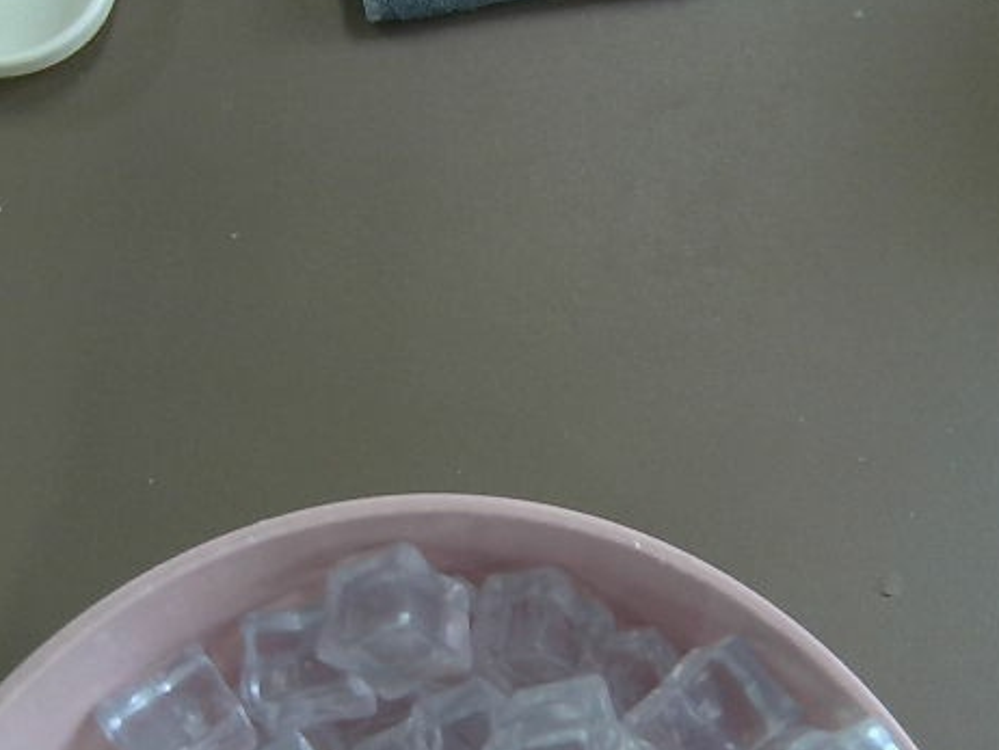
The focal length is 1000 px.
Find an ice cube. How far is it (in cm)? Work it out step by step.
Location: (394, 614)
Edge pixels: (325, 620), (468, 620)
Apparent size = 468 - 325 = 143 px
Real size ≈ 2.9 cm
Depth = focal length · real size / apparent size = 1000 · 2.9 / 143 = 20.3 cm
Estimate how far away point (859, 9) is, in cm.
32.3
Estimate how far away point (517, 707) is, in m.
0.199
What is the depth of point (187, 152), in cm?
30.6
